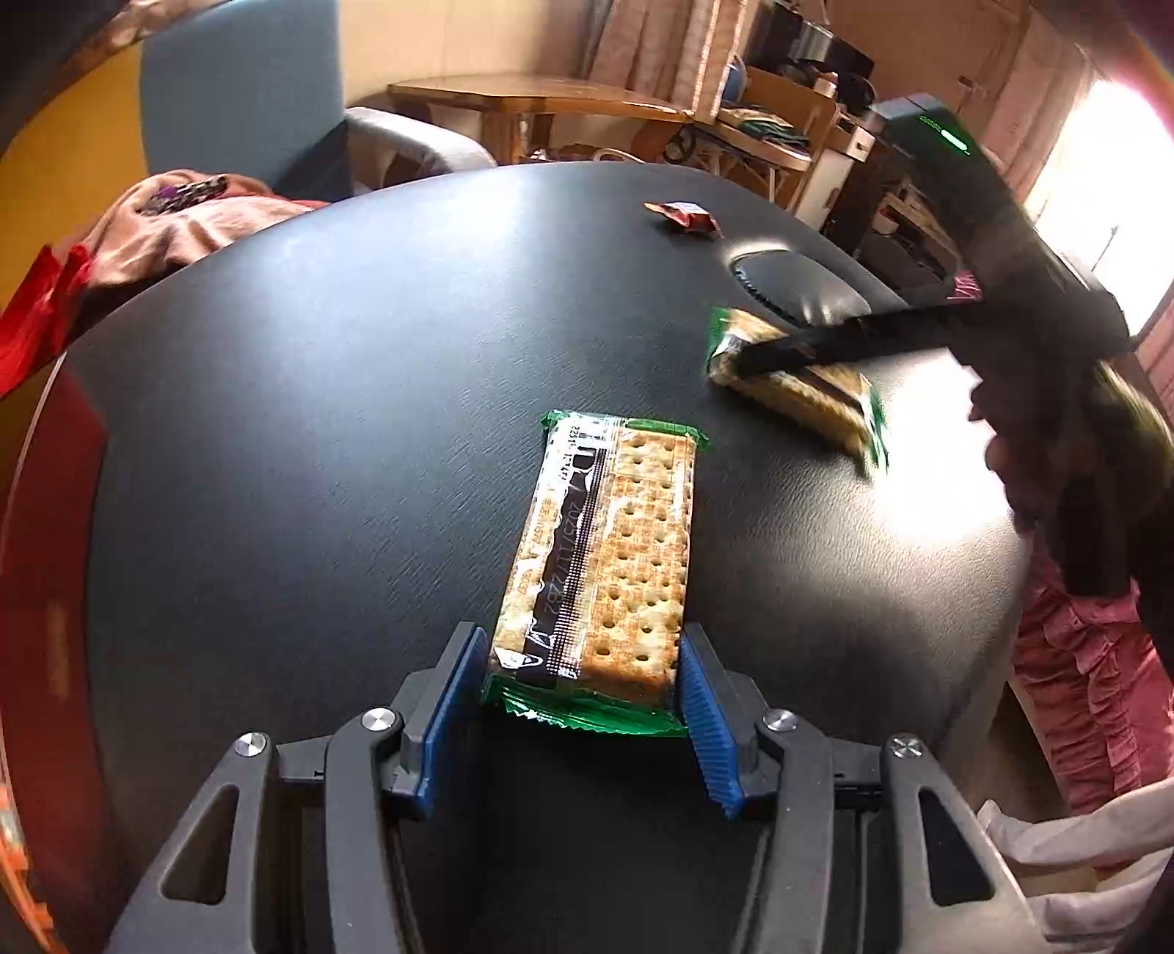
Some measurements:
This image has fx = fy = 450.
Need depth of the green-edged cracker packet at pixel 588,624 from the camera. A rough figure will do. Depth: 11 cm.
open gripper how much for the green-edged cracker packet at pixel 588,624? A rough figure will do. I'd say 5 cm.
